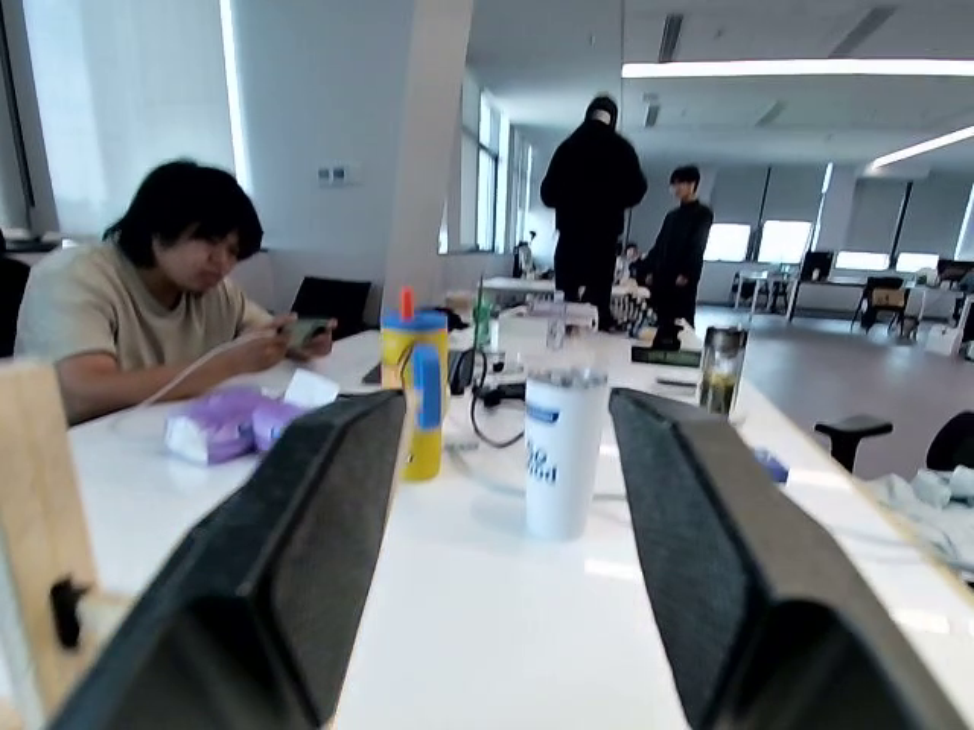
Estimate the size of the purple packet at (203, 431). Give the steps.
True size: about 12.6 cm
Edge pixels: (165, 444), (252, 415)
Apparent size = sqrt((252 - 165)^2 + (444 - 415)^2) = 92 px
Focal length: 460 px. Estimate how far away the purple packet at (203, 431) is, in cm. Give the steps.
Depth = focal length * true size / apparent size = 460 * 12.6 / 92 = 63.0 cm
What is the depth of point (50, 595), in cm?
19.9
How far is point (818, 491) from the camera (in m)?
0.594
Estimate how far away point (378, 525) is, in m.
0.085
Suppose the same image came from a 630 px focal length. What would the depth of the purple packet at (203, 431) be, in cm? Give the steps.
Depth = focal length * true size / apparent size = 630 * 12.6 / 92 = 86.3 cm
